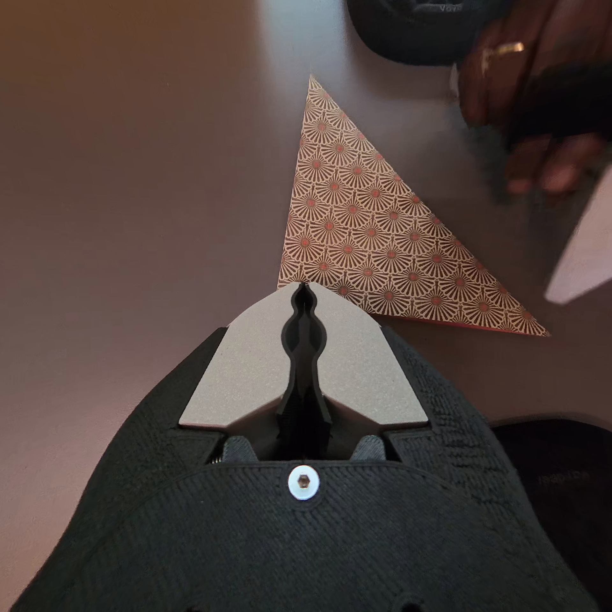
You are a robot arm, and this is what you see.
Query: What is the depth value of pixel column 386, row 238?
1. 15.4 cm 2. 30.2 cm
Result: 1.
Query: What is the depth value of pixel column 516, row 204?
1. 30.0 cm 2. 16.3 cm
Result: 2.
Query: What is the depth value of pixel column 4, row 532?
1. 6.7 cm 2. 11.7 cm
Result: 2.
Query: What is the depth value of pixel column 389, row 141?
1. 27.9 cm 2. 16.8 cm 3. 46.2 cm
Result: 2.
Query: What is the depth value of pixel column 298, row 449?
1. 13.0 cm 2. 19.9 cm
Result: 1.
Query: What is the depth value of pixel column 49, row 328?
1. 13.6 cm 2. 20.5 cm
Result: 1.
